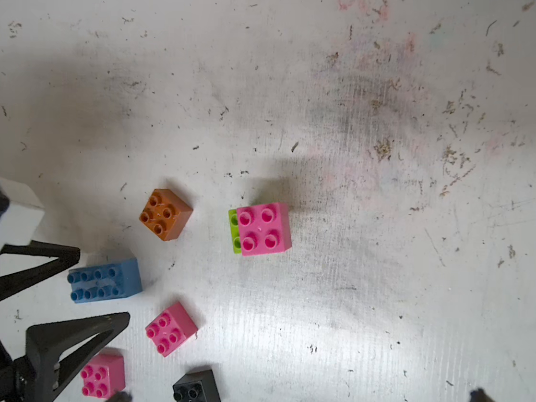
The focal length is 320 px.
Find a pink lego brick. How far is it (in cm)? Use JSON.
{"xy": [264, 224], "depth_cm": 21.8}
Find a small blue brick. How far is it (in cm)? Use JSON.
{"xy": [113, 280], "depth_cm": 29.8}
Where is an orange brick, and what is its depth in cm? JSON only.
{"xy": [164, 216], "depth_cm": 27.8}
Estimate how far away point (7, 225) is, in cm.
20.8
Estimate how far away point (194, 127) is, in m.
0.287
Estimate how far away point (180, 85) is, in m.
0.287
